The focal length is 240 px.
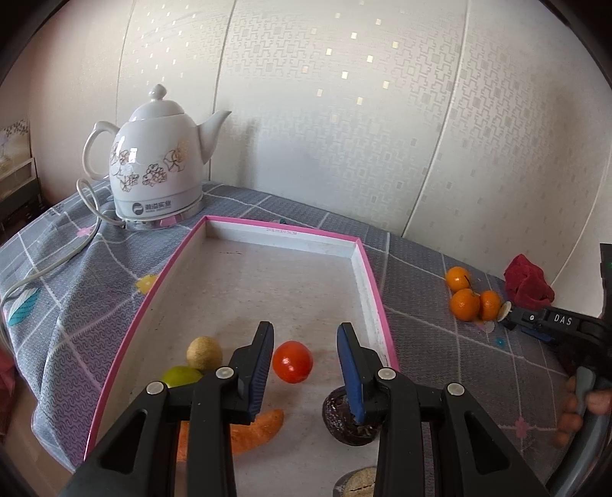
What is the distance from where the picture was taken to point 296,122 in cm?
33.1

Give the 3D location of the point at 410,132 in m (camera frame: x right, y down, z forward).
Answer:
(0.161, -0.203, 0.286)

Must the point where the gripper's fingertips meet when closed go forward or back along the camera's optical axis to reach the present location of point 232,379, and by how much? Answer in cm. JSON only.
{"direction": "back", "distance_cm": 5.8}

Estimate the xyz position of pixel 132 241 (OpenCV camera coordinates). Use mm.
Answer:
(-223, -33, 245)

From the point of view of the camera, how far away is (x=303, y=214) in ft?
1.21

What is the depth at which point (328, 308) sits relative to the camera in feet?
0.72

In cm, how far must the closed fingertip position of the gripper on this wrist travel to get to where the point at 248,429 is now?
7.0

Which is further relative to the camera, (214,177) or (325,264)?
(214,177)

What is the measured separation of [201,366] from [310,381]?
7.9cm

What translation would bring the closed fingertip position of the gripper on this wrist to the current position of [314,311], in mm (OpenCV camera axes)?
(9, 6, 86)

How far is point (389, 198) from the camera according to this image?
14.10 inches

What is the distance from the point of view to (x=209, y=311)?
192 millimetres

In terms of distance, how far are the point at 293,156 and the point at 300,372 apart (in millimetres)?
340

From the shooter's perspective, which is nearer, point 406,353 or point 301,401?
point 301,401

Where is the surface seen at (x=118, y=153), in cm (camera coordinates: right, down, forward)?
(-23.9, -14.6, 20.5)

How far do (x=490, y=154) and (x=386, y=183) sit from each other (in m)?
0.19

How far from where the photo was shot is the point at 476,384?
16.9 centimetres

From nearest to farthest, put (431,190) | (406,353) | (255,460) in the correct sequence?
(255,460)
(406,353)
(431,190)

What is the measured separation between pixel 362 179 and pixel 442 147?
14.5cm

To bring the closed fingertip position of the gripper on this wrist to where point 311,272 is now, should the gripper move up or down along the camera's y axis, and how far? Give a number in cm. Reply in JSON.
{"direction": "up", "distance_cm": 2.9}

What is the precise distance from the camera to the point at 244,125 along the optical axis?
0.36 metres

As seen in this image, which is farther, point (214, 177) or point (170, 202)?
point (214, 177)

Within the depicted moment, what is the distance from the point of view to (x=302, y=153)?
360 millimetres

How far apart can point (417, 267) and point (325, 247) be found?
141 millimetres

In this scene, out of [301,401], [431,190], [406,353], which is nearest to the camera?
[301,401]

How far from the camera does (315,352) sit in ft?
0.59

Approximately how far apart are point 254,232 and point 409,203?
0.25 m
